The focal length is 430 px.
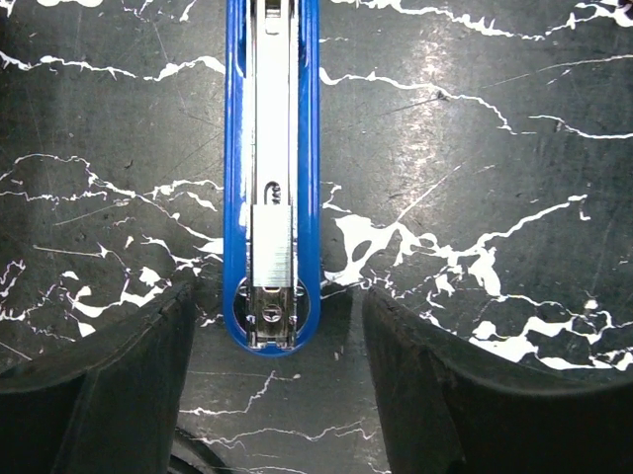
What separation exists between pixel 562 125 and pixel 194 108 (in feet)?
0.46

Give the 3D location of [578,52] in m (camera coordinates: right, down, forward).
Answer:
(0.097, -0.069, 0.166)

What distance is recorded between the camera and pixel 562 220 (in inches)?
6.77

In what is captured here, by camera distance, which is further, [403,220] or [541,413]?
[403,220]

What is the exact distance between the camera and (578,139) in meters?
0.17

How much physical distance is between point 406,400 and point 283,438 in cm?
9.1

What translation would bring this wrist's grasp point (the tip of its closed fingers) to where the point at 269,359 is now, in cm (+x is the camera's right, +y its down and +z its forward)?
(-0.5, 2.9, 1.9)

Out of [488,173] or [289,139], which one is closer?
[289,139]

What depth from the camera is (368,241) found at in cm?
16.6

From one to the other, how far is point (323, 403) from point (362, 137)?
105mm

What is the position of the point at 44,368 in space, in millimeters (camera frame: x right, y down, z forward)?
(-48, 23, 71)

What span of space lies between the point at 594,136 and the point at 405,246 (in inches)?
3.27

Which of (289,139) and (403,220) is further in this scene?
(403,220)

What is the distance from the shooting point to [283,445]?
0.17 m

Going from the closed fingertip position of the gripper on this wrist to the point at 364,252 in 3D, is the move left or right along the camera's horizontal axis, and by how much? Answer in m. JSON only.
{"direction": "right", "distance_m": 0.032}

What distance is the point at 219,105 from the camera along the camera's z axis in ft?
0.51

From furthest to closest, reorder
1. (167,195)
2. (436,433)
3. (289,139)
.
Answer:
(167,195)
(289,139)
(436,433)

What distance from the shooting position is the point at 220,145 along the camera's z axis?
158 millimetres

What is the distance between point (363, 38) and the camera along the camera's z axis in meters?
0.16

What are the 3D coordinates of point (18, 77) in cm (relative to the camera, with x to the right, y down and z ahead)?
(-11.0, -5.9, 14.9)

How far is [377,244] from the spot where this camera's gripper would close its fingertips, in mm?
44

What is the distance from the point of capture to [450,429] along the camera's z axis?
0.244ft

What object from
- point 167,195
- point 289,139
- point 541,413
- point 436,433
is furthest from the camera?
point 167,195

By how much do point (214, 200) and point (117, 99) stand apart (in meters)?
0.05

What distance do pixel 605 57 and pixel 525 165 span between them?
0.05 metres

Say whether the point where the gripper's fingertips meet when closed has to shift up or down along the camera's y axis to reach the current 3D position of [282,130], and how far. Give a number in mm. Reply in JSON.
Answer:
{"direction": "up", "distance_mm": 52}

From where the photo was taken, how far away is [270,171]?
5.26 inches
